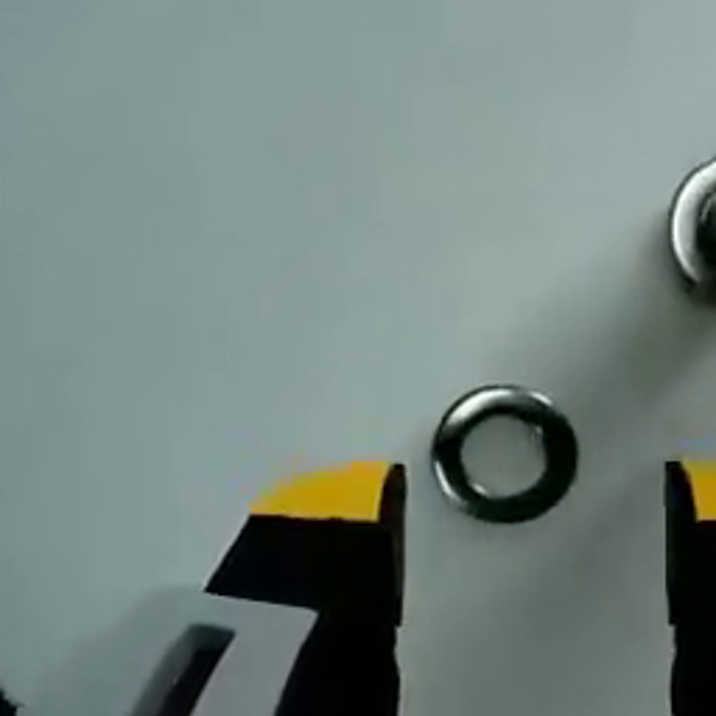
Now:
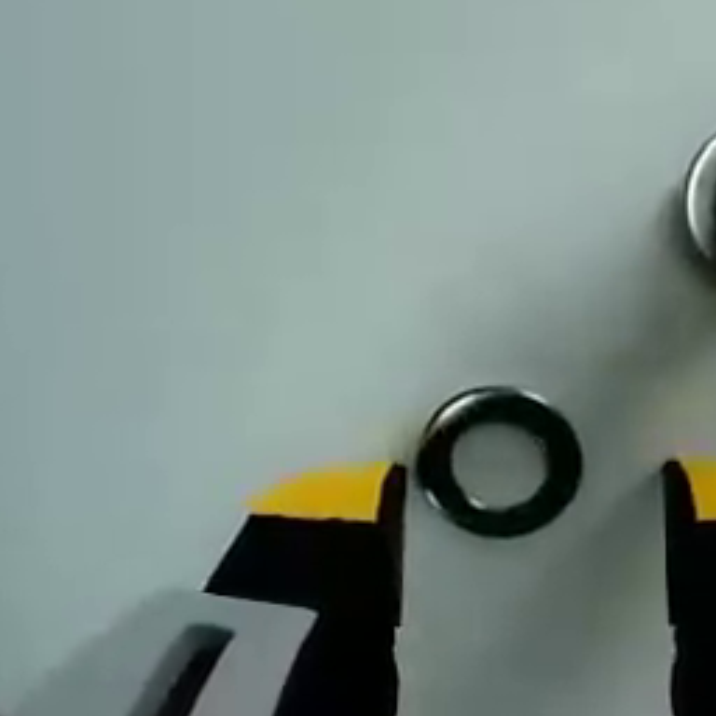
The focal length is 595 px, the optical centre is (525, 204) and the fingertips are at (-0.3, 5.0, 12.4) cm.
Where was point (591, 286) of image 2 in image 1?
[591, 299]
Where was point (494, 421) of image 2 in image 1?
[500, 416]
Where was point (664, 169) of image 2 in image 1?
[658, 194]
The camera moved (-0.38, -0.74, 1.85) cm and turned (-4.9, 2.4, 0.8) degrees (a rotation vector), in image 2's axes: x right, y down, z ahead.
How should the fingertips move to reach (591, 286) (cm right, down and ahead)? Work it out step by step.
Match in image 1: (591, 299)
Lens distortion: small
Without the rotation = (591, 299) rotated by (4.9, -2.4, -0.8) degrees = (566, 246)
Disparity in y = 246 - 286 = -40 px
Pixels from centre = 246 - 204 = 42 px
Depth = (focal length * move down - pixels from centre * move ahead) / disparity = (595 * (-0.74) - 42 * 1.85) / (-40) = (-440.3 - 77.7) / (-40) = -518 / (-40) = 12.9 cm
Right of the camera = (x - centre x) * depth / focal length = (591 - 525) * 12.9 / 595 = 1.4 cm
Down from the camera = (y - centre y) * depth / focal length = (286 - 204) * 12.9 / 595 = 1.8 cm
From the fingertips = (right, down, depth) - fingertips = (1.4, 1.8, 12.9) - (-0.3, 5.0, 12.4) = (1.7, -3.2, 0.5) cm
Would closing now pinch that exact spot? no
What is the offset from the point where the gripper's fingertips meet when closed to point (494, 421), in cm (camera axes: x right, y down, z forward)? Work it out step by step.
Match in image 1: (500, 416)
Lens distortion: small
Without the rotation = (500, 416) rotated by (4.9, -2.4, -0.8) degrees = (478, 361)
Disparity in y = 361 - 421 = -60 px
Pixels from centre = 361 - 204 = 157 px
Depth = (focal length * move down - pixels from centre * move ahead) / disparity = (595 * (-0.74) - 157 * 1.85) / (-60) = (-440.3 - 290.45) / (-60) = -730.75 / (-60) = 12.2 cm
Right of the camera: about -0.7 cm
Down from the camera: about 4.7 cm
From the fingertips = (right, down, depth) - fingertips = (-0.7, 4.7, 12.2) - (-0.3, 5.0, 12.4) = (-0.4, -0.3, -0.2) cm
Would closing now pinch that exact spot? yes
